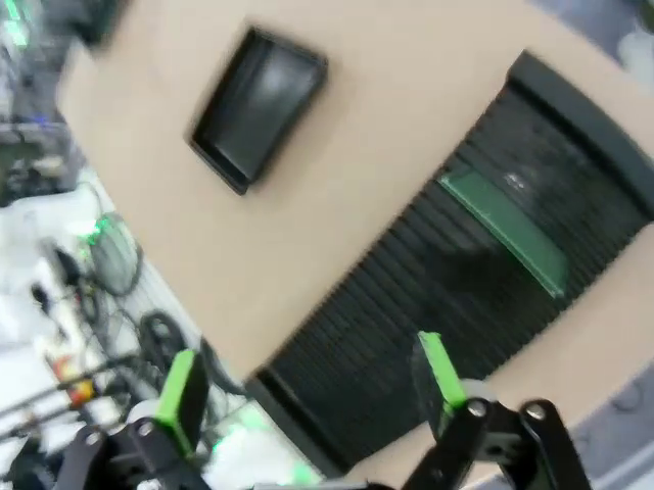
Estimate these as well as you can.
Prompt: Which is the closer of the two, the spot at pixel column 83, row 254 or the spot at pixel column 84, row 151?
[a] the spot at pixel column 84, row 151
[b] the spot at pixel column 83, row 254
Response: a

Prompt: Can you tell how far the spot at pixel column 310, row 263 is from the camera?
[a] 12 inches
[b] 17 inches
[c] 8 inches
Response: b

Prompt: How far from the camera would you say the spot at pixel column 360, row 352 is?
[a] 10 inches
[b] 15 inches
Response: b

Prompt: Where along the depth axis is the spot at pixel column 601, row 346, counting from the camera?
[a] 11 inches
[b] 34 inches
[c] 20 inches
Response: a

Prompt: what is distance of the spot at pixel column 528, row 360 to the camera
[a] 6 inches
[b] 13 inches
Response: b

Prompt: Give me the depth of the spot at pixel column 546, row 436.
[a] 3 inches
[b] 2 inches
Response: a

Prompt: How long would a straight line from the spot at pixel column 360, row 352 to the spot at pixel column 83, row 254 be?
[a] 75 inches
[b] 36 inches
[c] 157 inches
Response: b

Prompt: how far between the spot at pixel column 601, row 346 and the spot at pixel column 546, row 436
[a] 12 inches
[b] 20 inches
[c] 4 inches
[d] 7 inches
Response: a

